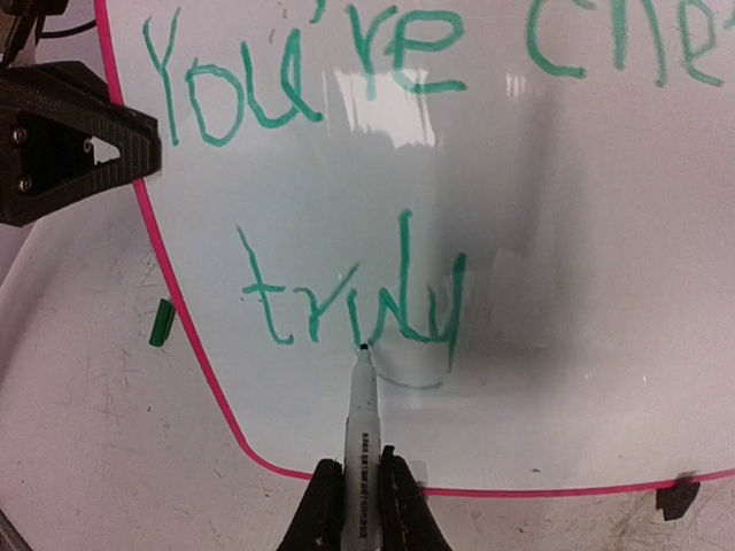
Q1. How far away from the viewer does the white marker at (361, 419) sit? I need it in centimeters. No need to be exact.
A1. 11cm

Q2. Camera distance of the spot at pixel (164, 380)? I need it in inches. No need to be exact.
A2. 11in

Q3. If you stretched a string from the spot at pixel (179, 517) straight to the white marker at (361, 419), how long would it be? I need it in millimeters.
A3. 228mm

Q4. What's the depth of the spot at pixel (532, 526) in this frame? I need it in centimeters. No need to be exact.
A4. 18cm

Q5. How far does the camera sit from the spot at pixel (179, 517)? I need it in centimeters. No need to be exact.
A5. 23cm

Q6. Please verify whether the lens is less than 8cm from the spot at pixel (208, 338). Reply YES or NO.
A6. NO

